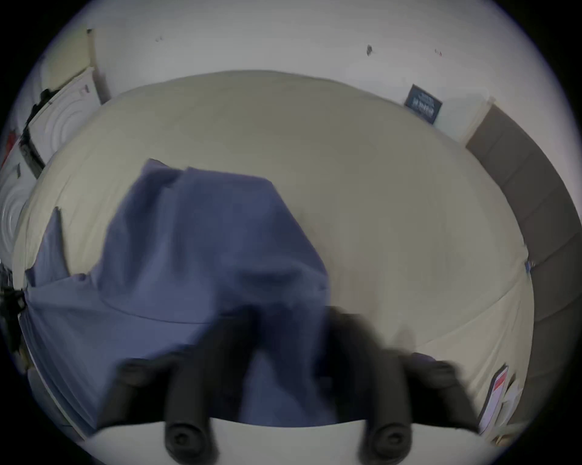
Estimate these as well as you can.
<question>Tell me which of the point at (159, 149) and the point at (426, 127) sits nearer to the lens.</question>
<answer>The point at (159, 149)</answer>
<question>How far does the camera sit from the point at (326, 254), in cm?</question>
<answer>13.7 centimeters</answer>
<question>Is distance camera to the point at (280, 132) smaller than 40 centimeters?</question>
<answer>Yes</answer>
